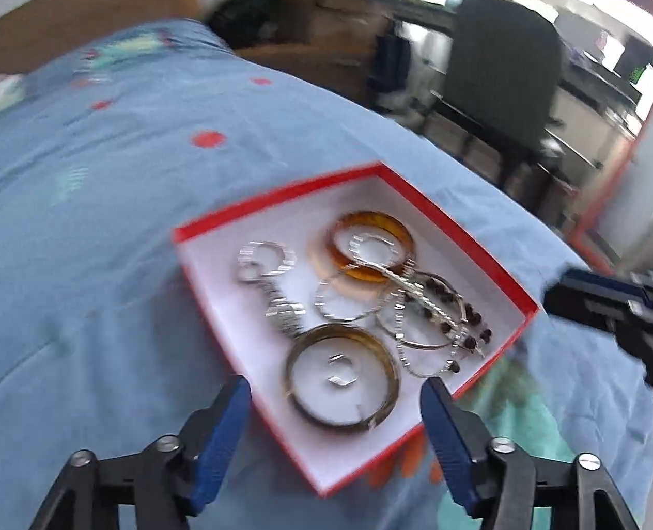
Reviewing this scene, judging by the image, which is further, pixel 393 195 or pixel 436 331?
pixel 393 195

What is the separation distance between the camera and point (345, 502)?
14.1cm

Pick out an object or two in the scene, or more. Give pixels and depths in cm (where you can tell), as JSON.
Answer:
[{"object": "brown bangle", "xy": [343, 332]}, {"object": "red box", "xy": [275, 195], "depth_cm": 25.8}, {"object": "small silver ring", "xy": [341, 373]}, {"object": "silver watch", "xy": [283, 308], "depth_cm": 22.3}, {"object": "bead chain", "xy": [431, 303]}, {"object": "amber bangle", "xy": [369, 218]}]

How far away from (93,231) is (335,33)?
5.315 feet

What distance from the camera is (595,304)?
0.098 m

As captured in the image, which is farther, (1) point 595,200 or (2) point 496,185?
(1) point 595,200

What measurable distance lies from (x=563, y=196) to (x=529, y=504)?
4.830 ft

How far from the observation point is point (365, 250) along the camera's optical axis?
27.0 cm

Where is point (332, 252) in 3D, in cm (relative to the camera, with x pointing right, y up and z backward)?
(0.5, 1.0, -25.8)

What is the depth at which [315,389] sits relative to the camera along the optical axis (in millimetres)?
188

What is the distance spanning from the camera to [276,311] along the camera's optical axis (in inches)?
8.70

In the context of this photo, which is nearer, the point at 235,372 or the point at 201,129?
the point at 235,372

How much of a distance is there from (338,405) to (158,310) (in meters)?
0.143

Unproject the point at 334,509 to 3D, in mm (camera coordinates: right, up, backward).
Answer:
(4, -134, -138)

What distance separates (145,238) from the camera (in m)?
0.254

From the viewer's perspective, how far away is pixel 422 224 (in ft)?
0.929

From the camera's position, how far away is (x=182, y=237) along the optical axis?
0.226 metres

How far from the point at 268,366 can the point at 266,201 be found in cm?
13.4
